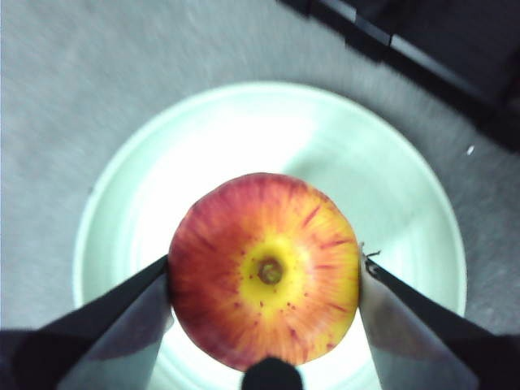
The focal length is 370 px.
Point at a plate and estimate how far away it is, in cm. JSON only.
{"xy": [304, 132], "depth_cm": 21.2}
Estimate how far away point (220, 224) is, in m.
0.11
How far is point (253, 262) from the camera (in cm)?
11.2
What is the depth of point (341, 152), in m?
0.21
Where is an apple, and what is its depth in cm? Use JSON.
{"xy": [264, 253], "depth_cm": 11.2}
